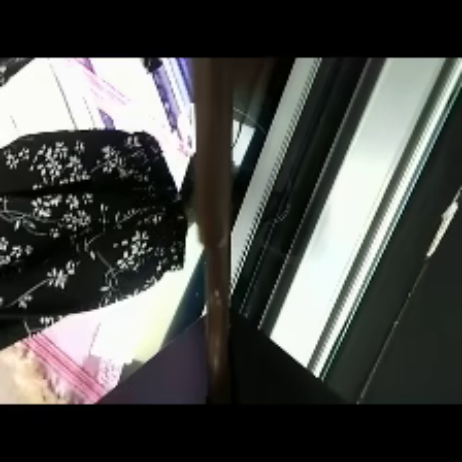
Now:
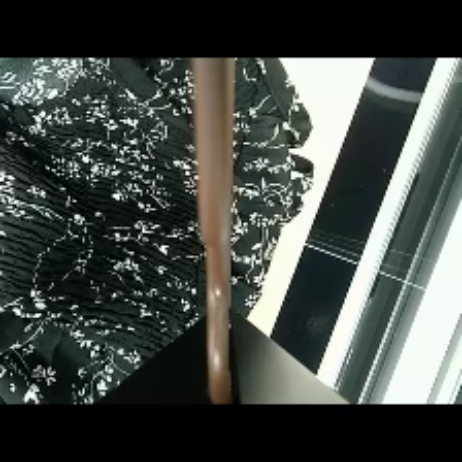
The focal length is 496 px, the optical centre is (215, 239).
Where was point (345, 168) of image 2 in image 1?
out of view
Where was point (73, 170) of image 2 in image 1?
out of view
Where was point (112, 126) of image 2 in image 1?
out of view
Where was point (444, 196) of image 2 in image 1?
out of view
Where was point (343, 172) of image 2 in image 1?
out of view
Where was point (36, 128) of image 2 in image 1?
out of view
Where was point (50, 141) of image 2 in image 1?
out of view
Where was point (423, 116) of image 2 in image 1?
out of view
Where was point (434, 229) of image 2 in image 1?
out of view
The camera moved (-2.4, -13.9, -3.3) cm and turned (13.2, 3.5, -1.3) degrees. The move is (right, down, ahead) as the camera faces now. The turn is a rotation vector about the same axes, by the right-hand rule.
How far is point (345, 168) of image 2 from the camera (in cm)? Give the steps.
Match in image 1: out of view, so can't triangulate
Estimated depth ≈ 26.2 cm
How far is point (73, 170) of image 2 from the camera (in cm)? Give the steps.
Match in image 1: out of view, so can't triangulate
Estimated depth ≈ 23.5 cm
